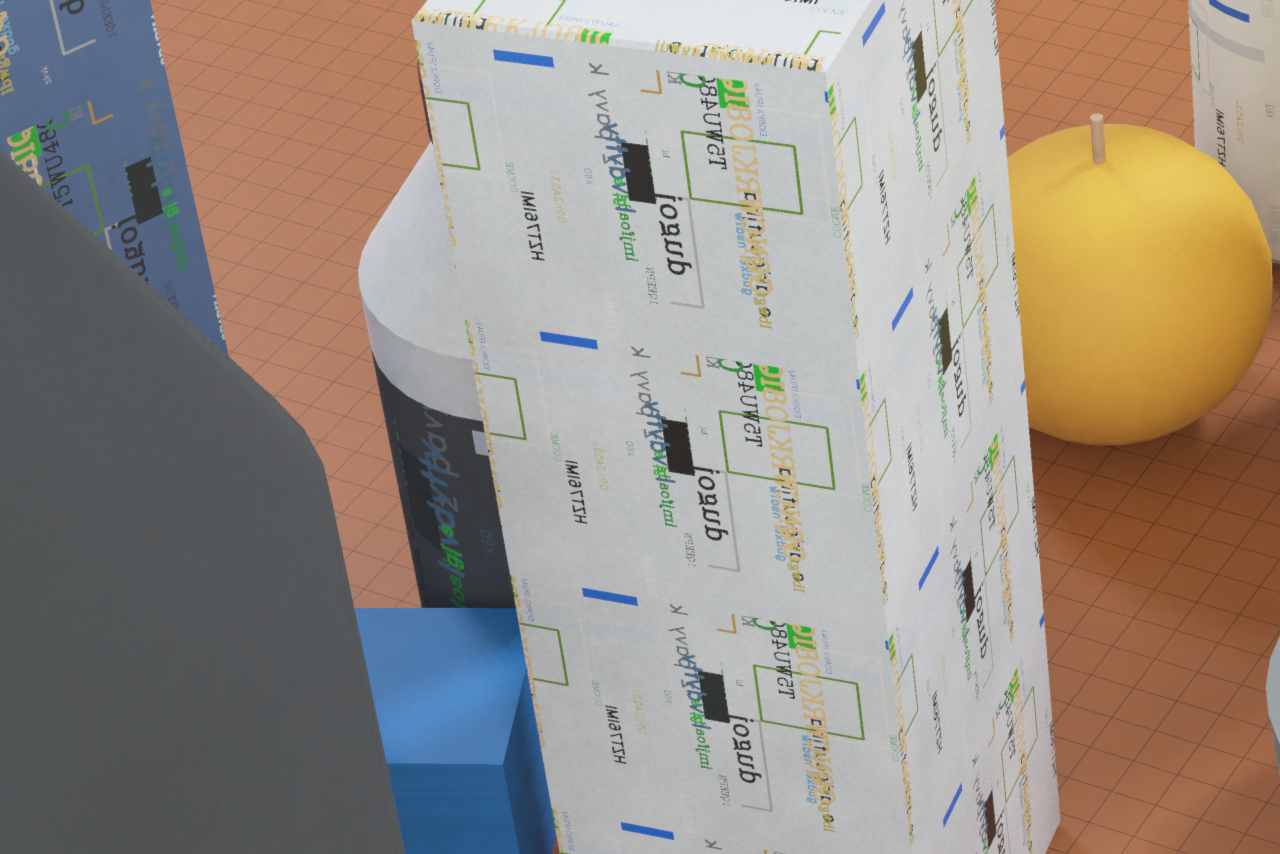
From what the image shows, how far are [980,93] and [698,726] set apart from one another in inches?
4.39

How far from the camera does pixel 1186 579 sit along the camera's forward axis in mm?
830

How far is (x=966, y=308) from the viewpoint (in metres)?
0.685

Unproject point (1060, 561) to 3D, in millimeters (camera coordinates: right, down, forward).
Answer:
(81, 26, 839)

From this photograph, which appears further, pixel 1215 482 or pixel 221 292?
pixel 221 292

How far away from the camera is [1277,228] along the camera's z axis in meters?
0.893

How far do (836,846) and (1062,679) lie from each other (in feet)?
0.386

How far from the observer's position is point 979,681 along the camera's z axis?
722mm

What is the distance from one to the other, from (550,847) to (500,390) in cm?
14.4

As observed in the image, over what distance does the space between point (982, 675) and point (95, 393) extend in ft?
0.920

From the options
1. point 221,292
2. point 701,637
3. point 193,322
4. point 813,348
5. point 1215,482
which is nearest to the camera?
point 813,348

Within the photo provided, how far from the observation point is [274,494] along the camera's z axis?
491 mm

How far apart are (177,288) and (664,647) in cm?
11.6

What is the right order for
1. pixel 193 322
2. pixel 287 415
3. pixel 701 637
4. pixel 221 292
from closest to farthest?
pixel 287 415, pixel 701 637, pixel 193 322, pixel 221 292

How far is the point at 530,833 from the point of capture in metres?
0.773

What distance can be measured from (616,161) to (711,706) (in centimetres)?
10.6

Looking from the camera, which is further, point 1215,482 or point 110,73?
point 1215,482

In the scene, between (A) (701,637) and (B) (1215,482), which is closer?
(A) (701,637)

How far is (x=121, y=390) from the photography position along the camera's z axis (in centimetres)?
47.5

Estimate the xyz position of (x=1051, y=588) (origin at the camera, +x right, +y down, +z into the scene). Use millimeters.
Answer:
(78, 31, 833)

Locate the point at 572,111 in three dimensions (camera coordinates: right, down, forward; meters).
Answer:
(-0.010, -0.046, 0.631)

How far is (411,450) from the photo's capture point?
30.68 inches

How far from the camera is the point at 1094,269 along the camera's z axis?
82.6 cm
